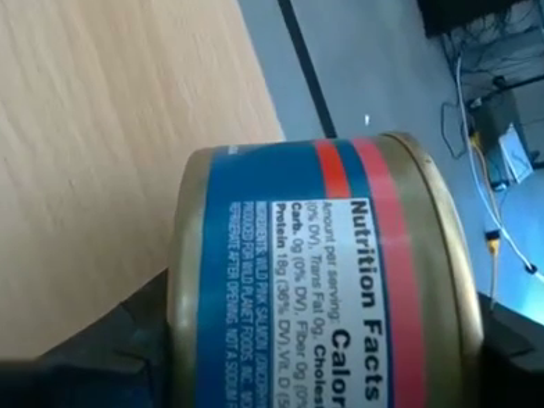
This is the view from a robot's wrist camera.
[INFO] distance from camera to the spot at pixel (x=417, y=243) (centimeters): 6.9
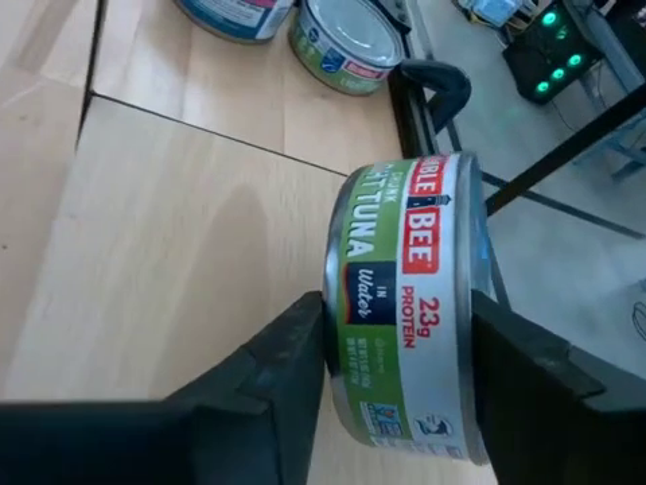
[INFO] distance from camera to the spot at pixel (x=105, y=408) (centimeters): 3.7
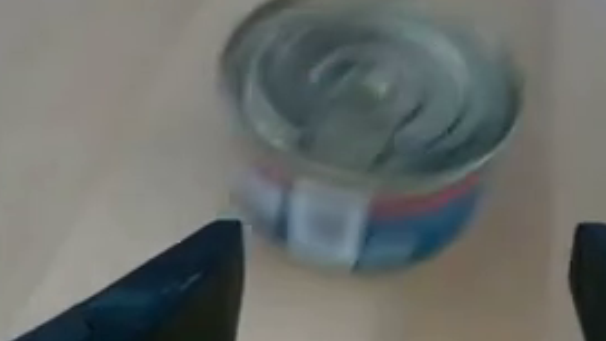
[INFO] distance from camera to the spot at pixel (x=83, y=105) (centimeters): 24.9
